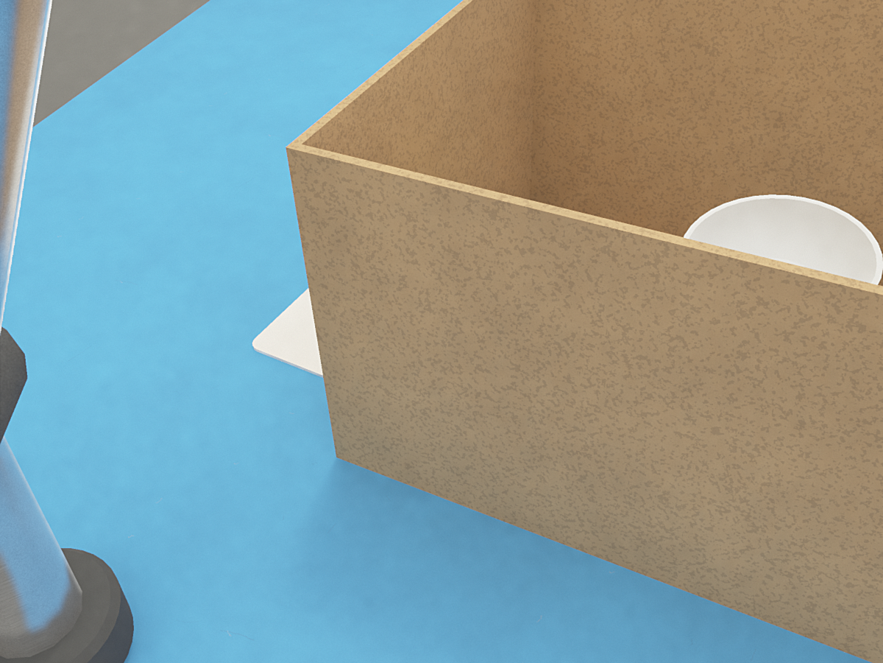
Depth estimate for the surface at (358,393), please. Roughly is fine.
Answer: Roughly 536 millimeters from the viewpoint.
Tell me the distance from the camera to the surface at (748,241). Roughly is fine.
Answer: 535 millimeters or so.
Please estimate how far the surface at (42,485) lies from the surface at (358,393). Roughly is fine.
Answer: Around 212 millimeters.
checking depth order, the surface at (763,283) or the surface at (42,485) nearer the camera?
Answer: The surface at (763,283) is closer.
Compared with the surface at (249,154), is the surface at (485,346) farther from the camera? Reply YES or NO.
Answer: NO
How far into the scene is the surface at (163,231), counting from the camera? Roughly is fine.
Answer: I'd say 783 millimeters.
